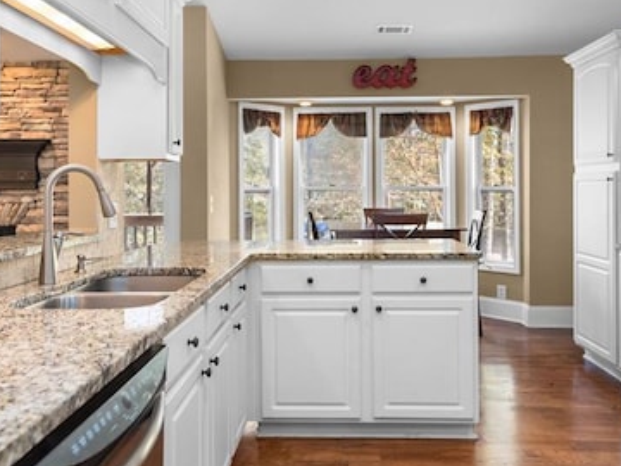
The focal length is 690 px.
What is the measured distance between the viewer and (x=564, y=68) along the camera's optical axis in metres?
6.38

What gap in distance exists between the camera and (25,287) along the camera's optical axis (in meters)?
2.12

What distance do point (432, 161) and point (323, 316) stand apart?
422 cm

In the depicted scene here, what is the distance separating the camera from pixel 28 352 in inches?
48.2

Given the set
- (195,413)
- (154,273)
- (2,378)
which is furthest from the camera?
(154,273)

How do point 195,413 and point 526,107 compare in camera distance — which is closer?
point 195,413

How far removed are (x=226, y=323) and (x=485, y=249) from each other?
4.91 metres

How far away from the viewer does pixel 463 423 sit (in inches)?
132

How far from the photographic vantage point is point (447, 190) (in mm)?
7150

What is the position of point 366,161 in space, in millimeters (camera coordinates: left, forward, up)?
(-579, 7167, 741)

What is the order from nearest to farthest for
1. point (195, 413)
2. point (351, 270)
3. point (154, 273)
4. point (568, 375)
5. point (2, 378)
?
point (2, 378) < point (195, 413) < point (154, 273) < point (351, 270) < point (568, 375)

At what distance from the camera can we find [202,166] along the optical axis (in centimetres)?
544

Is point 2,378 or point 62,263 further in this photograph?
point 62,263

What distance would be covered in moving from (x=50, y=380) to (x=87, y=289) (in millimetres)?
1370

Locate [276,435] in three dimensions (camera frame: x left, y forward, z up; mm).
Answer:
(166, 3402, -999)

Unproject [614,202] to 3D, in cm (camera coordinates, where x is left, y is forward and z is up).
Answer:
(-199, 453, 20)

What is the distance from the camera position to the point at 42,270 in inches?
84.7

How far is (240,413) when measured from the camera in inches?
118

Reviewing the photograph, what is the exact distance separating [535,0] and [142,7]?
3.91m

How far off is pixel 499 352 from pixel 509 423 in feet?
5.83

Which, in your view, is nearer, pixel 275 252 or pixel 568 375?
pixel 275 252

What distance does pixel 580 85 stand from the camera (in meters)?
5.11

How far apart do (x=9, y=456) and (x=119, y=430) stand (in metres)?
0.38
